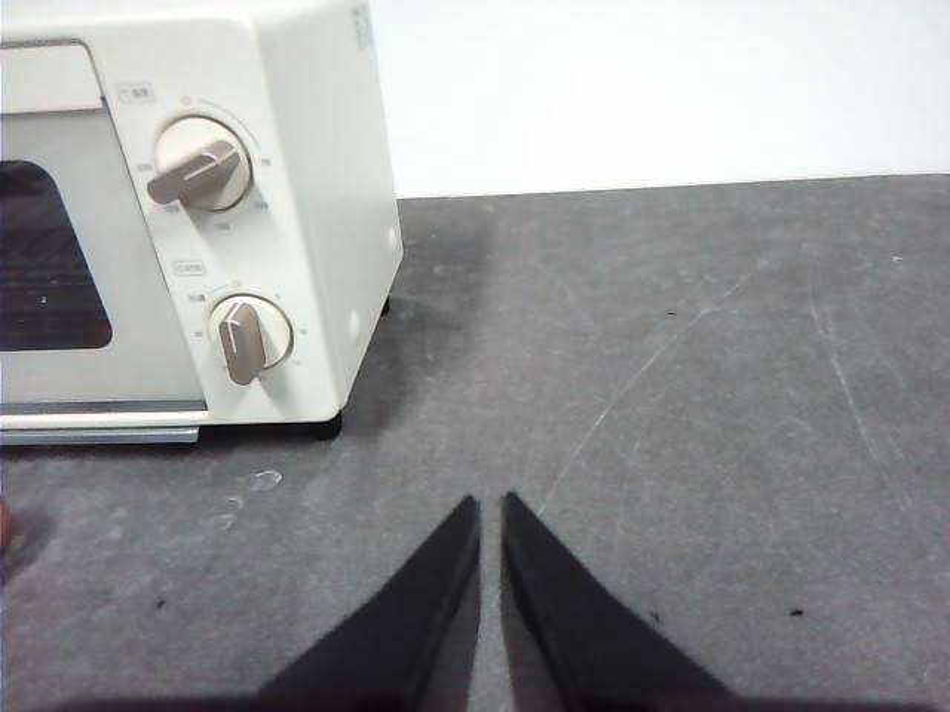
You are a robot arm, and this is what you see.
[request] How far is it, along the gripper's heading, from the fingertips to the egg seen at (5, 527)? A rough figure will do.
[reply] 14 centimeters.
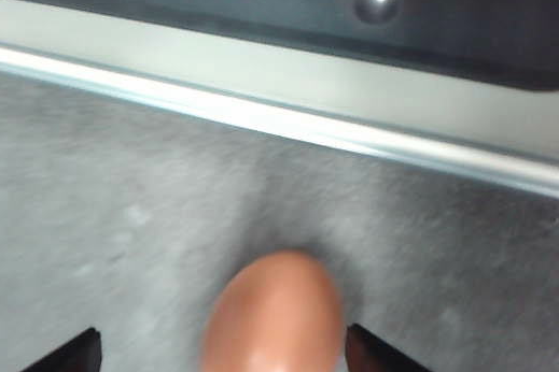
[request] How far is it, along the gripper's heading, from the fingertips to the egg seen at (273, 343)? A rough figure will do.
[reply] 2 centimeters.
